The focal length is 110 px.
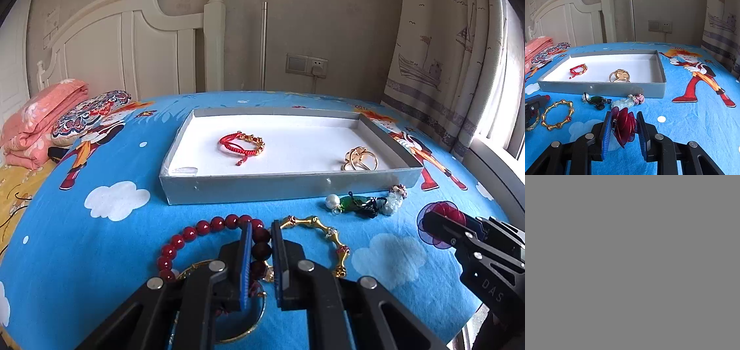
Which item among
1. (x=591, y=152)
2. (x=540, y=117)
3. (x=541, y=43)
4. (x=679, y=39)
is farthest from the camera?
(x=541, y=43)

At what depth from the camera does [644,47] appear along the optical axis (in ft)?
1.464

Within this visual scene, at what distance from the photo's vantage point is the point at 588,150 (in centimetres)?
6.0

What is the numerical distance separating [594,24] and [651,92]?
88.5 centimetres

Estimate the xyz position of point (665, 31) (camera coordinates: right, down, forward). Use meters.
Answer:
(0.250, -0.406, 0.730)

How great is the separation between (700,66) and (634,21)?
25.59 inches

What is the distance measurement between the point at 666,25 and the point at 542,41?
1247 mm

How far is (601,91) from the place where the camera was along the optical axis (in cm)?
19.6

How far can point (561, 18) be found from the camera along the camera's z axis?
82.4 cm

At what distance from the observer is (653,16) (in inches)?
27.25

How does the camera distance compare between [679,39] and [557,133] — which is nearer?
[557,133]

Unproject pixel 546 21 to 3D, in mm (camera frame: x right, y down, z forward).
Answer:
(-1025, -809, 884)

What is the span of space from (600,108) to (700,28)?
0.843 m

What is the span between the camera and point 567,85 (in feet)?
0.644

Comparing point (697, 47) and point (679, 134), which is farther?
point (697, 47)

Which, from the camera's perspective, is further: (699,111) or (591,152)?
(699,111)

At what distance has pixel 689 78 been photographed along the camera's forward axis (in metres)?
0.244

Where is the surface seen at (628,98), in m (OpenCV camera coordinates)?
(-0.007, 0.017, 0.183)

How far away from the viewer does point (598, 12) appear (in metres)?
0.730

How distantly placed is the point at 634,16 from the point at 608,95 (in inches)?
30.01

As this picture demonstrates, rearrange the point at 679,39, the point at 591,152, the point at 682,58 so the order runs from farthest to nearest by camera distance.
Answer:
the point at 679,39
the point at 682,58
the point at 591,152

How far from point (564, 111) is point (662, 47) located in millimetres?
417

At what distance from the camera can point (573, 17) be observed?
80.2 cm
